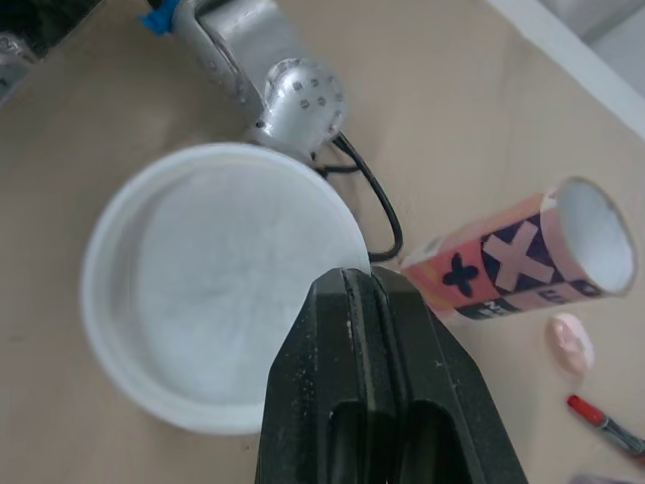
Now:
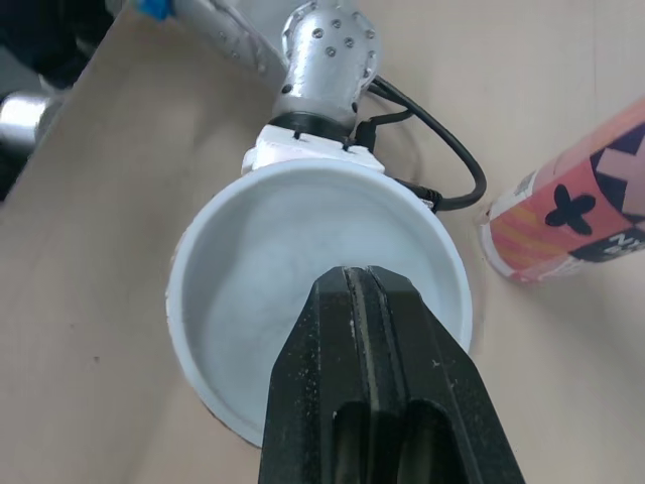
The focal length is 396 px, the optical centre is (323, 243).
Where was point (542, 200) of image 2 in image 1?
[443, 262]
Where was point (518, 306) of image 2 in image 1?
hidden
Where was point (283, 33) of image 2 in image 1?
[267, 78]
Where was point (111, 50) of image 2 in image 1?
[93, 39]
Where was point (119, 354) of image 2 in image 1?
[44, 330]
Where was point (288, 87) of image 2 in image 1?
[261, 123]
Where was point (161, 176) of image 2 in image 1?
[120, 170]
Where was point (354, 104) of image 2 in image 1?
[313, 153]
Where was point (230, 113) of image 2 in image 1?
[197, 126]
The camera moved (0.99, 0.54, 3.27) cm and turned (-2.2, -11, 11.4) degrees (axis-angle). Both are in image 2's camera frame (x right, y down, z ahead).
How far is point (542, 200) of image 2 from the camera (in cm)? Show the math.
In image 1: (443, 262)
Lens distortion: small
Corrected for the turn = (443, 262) rotated by (2.2, 11, -11.4) degrees = (532, 214)
Parallax in y = 214 − 200 = 14 px
Pixels from centre = 214 − 243 = -29 px
Depth = (focal length × move down − pixels from centre × move ahead) / parallax = (396 × 0.54 − (-29) × 3.27) / 14 = (213.84 − (-94.83)) / 14 = 308.67 / 14 = 22.0 cm
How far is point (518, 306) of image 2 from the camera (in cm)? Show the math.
In image 1: hidden, so can't triangulate
Estimated depth ≈ 26.0 cm
